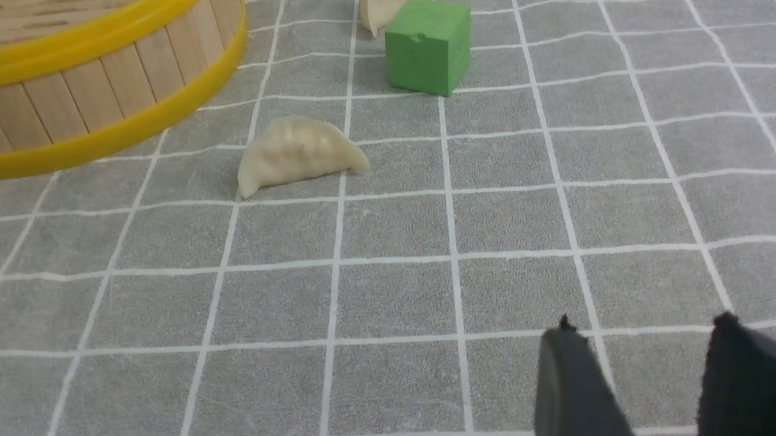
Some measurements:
Q: For this image, determine the depth of the green cube. Give it in millimeters. Reply in plain English.
A: 356 mm from the camera.
Q: Compared to 20 mm, is the green cube wider? (yes/no)
A: Yes.
